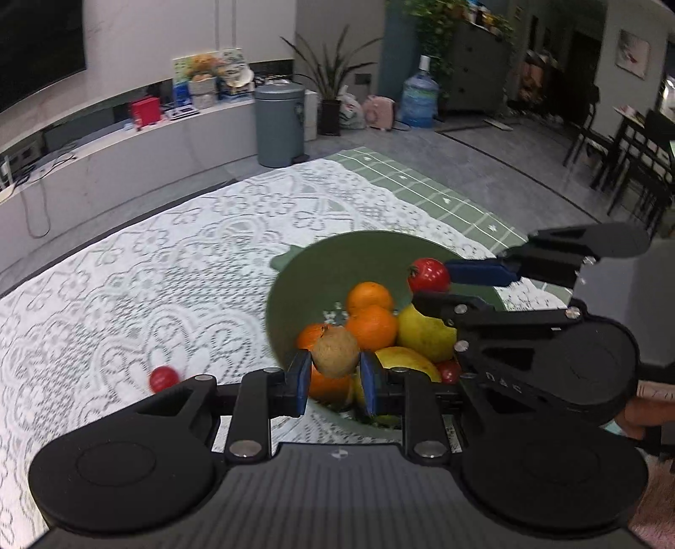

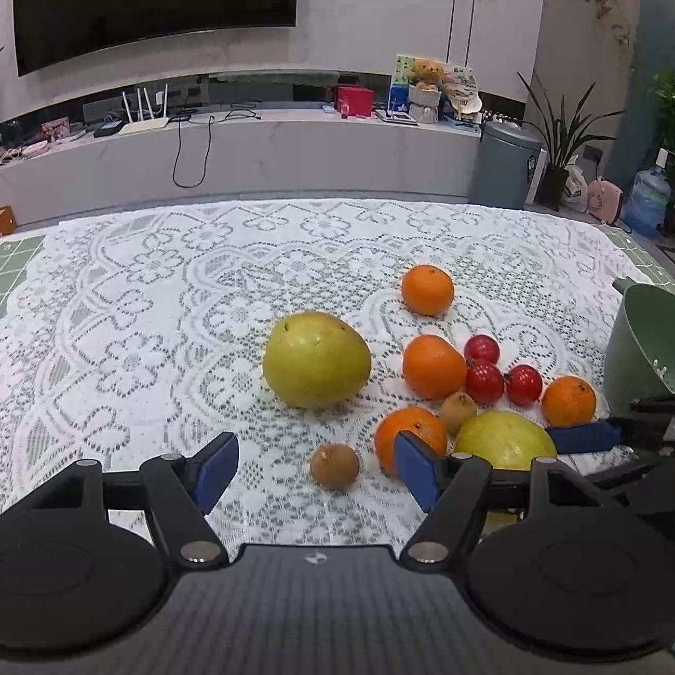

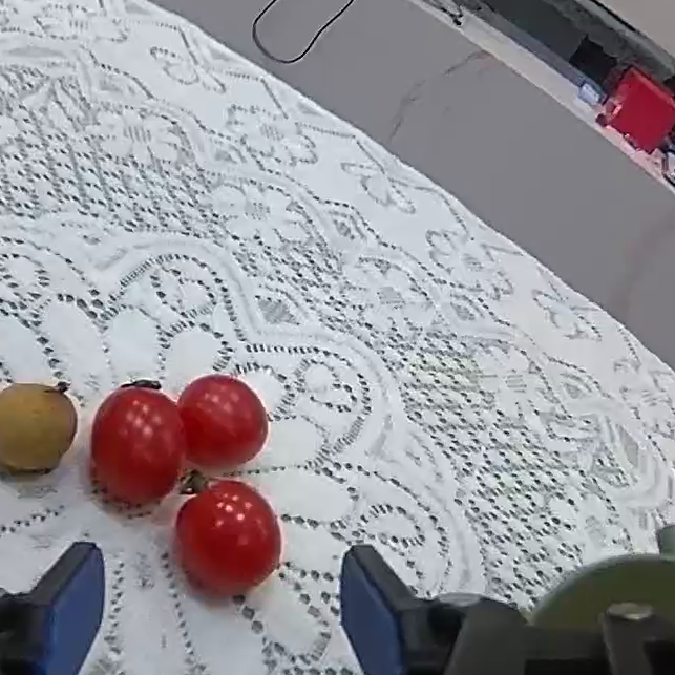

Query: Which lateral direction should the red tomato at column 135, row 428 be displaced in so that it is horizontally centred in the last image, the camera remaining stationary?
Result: right
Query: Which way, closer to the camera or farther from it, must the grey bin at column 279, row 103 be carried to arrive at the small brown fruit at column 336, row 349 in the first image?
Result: closer
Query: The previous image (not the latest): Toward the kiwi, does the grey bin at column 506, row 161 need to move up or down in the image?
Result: down
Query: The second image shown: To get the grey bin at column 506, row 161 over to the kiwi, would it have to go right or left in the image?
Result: left
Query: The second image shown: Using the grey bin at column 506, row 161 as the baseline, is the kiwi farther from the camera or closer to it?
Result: closer
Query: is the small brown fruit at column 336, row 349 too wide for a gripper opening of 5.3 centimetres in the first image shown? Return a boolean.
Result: false
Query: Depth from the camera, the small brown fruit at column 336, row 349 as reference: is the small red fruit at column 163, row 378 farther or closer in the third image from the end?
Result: farther
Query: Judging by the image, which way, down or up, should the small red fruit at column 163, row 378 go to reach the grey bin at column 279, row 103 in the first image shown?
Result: up
